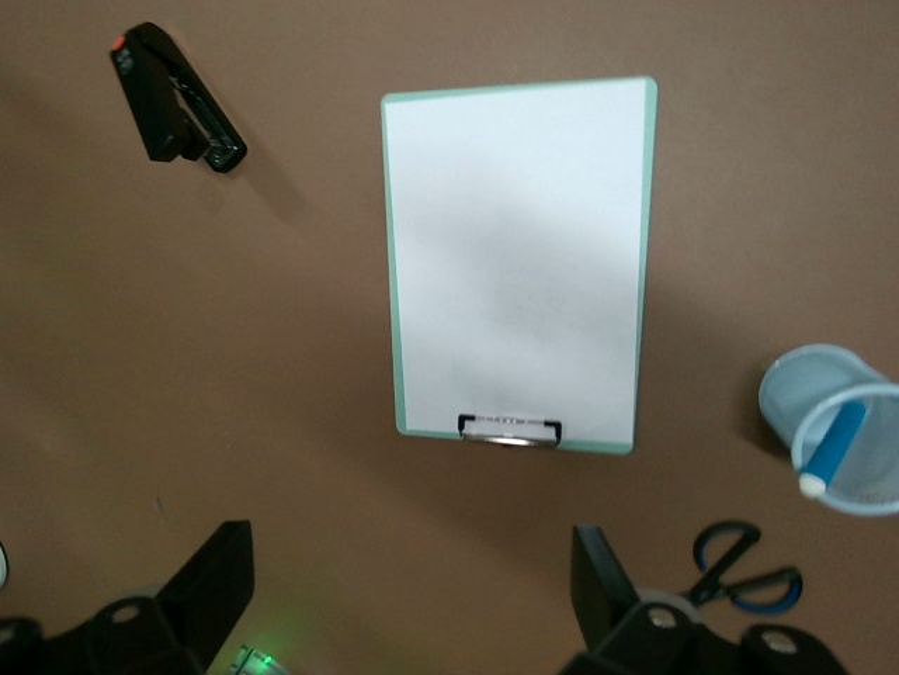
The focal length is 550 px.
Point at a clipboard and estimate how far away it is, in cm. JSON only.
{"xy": [520, 183], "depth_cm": 45.0}
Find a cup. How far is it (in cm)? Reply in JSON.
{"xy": [812, 380], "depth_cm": 37.9}
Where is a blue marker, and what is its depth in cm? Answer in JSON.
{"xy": [822, 464], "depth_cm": 35.2}
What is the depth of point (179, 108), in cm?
44.6
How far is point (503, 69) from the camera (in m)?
0.43
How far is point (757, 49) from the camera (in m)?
0.39
